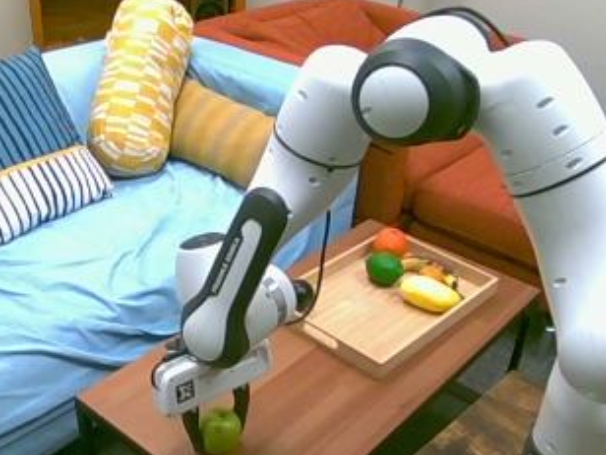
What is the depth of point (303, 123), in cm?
87.5
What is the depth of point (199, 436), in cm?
120.6
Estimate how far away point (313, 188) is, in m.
0.903
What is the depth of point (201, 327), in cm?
98.9
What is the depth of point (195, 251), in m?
1.068
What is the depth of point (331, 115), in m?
0.856
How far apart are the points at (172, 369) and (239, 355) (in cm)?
17.1
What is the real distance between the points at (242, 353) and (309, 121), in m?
0.300
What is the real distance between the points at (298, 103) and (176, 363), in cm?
43.4
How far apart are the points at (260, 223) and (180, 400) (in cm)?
34.9
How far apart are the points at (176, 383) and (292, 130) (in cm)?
42.1
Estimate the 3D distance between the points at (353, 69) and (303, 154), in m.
0.106
